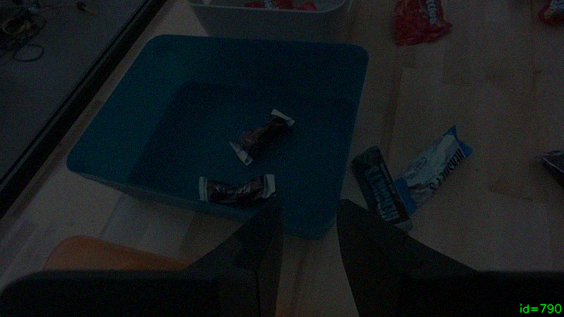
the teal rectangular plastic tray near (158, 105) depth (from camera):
35.5 cm.
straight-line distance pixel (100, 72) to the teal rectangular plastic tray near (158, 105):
13.5 cm.
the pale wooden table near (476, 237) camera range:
23.6 cm.
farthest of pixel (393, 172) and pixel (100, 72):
Pixel (100, 72).
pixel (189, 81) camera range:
38.2 cm.
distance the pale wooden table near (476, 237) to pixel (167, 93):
36.9 cm.
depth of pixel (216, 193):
26.8 cm.
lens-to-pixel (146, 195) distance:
25.8 cm.
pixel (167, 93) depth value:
36.6 cm.
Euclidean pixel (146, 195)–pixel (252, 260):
22.9 cm.
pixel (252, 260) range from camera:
6.2 cm.
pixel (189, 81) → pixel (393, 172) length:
28.2 cm.
